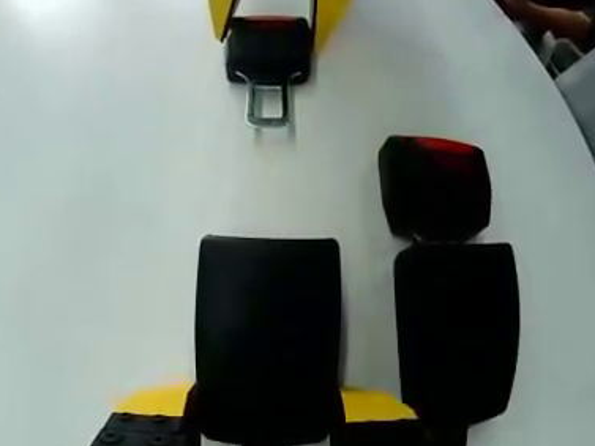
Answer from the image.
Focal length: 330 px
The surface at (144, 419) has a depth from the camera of 7.1 centimetres.
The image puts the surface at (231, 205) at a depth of 15.2 centimetres.
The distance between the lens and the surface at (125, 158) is 15.8 centimetres.
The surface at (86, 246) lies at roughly 13.7 centimetres from the camera.
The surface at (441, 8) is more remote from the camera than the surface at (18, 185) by 10.6 centimetres.
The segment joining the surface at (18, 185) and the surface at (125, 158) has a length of 7.6 centimetres.
